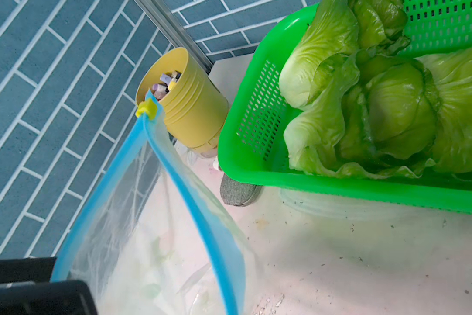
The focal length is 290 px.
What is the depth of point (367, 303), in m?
0.309
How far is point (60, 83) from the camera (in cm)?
54.0
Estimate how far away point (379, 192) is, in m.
0.252
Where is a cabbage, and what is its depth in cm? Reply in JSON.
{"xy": [332, 36], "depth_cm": 33.9}
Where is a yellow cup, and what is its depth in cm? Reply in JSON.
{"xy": [195, 105], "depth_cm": 46.0}
